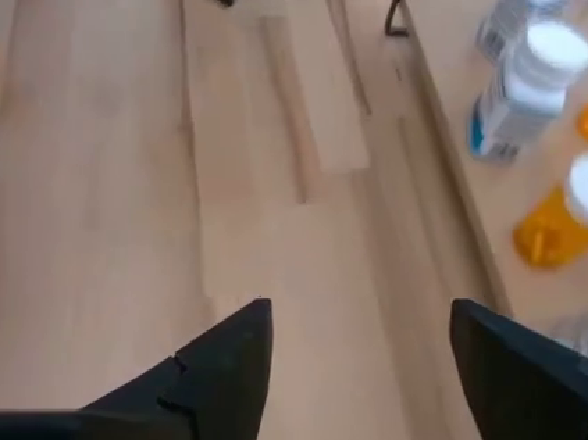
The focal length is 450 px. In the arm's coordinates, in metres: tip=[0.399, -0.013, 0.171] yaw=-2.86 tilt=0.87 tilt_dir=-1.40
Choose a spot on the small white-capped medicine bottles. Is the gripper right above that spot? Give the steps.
Small white-capped medicine bottles: at (574, 210)
Spot straight below the gripper: (305, 418)
Gap right in the picture ≈ 0.131 m
Gap up in the picture ≈ 0.091 m
Picture right, in the arm's axes = (cos(yaw), sin(yaw)) = (cos(-2.86), sin(-2.86)) = (-0.961, -0.278)
Picture up, in the arm's axes = (-sin(yaw), cos(yaw)) = (0.278, -0.961)
Move = gap right · picture right + gap up · picture up = 0.131 · (-0.961, -0.278) + 0.091 · (0.278, -0.961) = (-0.101, -0.124) m
Target = tip + move = (0.399, -0.013) + (-0.101, -0.124) = (0.298, -0.137) m
Length of the move = √((-0.101)² + (-0.124)²) = 0.160 m
Lined up (within 0.02 m)? 0.160 ≥ 0.02, so no
